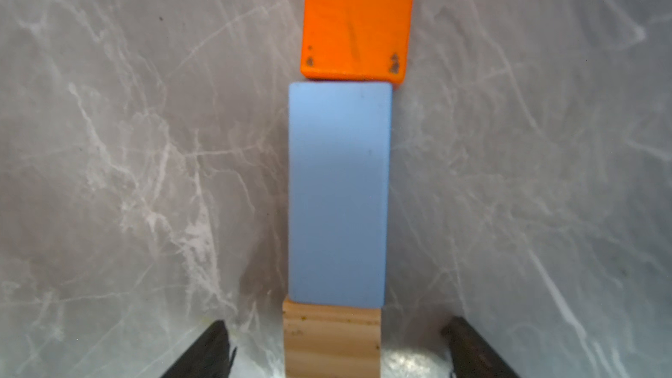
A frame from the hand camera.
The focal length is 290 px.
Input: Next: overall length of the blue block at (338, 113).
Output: End to end, the blue block at (338, 113) spans about 2.3 in.
